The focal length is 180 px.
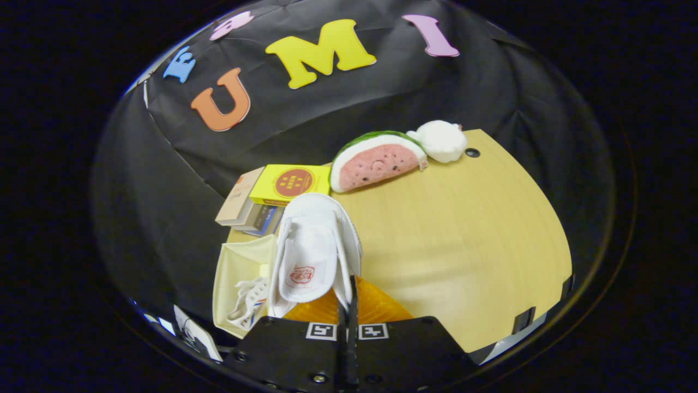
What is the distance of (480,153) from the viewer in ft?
1.609

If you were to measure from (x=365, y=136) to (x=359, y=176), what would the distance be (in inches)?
5.34

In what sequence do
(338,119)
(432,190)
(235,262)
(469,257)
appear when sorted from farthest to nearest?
(338,119) > (432,190) > (235,262) > (469,257)

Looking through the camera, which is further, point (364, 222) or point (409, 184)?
point (409, 184)

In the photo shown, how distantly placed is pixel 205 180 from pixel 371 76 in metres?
1.089

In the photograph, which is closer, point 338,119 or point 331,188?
point 331,188

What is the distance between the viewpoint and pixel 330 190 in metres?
0.555

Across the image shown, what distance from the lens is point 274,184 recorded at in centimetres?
54.6

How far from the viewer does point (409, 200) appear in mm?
463

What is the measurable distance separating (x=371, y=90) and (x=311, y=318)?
2.457 feet

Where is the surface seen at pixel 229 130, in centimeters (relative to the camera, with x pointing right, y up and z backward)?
(-58.5, 37.2, -60.2)

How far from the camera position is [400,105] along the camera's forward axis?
1.995 ft

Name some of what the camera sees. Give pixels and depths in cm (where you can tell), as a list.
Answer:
- white shoe (312, 257)
- open storage box (235, 273): 31.8 cm

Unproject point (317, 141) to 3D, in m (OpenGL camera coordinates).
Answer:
(-0.163, 0.295, -0.724)

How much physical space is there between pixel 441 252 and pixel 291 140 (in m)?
0.740

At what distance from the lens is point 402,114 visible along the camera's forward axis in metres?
0.644

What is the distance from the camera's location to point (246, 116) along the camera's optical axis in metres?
0.573

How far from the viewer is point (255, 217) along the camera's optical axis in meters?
0.518
